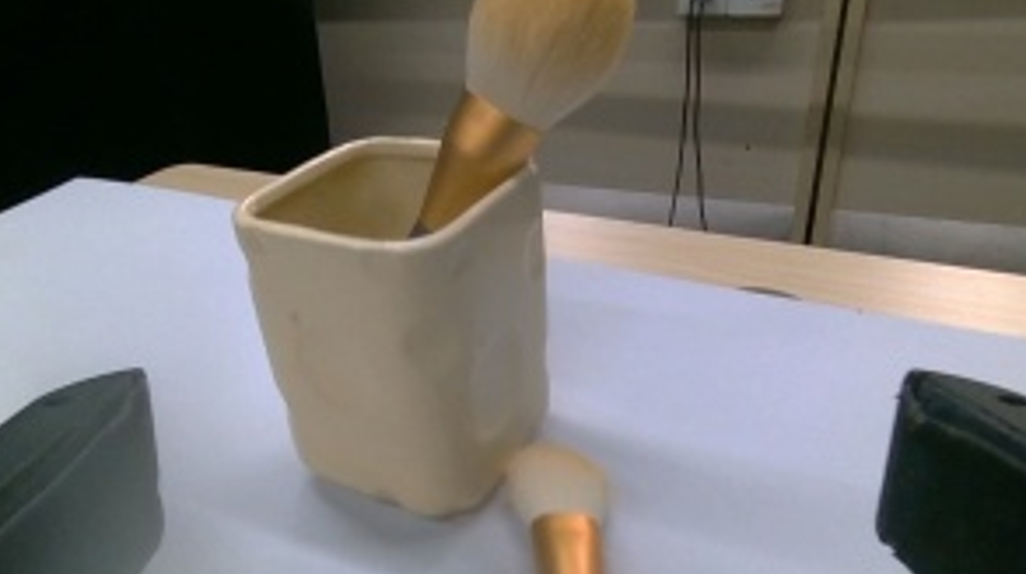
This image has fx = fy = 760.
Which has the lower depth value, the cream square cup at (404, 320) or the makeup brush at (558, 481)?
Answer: The cream square cup.
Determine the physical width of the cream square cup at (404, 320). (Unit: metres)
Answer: Around 0.095 m.
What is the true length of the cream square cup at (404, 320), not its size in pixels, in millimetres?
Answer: Around 136 mm.
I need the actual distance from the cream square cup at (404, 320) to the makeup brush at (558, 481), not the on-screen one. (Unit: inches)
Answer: Around 3.1 in.
